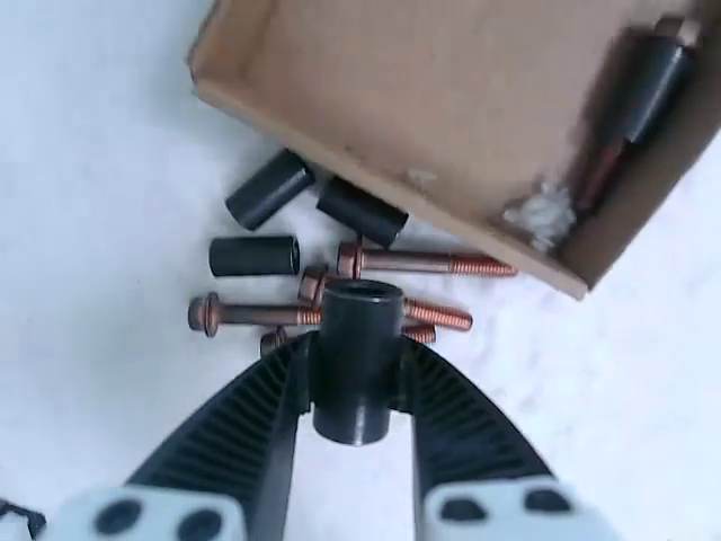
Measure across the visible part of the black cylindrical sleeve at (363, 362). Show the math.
Actual size ≈ 1.9 cm
Opposite edges: (321, 356), (395, 367)
Size in pixels = sqrt((395 - 321)^2 + (367 - 356)^2) = 75 px
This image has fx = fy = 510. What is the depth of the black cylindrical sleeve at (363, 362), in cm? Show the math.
Depth = focal length * actual size / size in pixels = 510 * 1.9 / 75 = 12.9 cm
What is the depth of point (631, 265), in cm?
21.4
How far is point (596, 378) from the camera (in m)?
0.230
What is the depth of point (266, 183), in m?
0.196
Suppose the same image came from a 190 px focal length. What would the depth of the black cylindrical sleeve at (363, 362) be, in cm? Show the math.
Depth = focal length * actual size / size in pixels = 190 * 1.9 / 75 = 4.8 cm
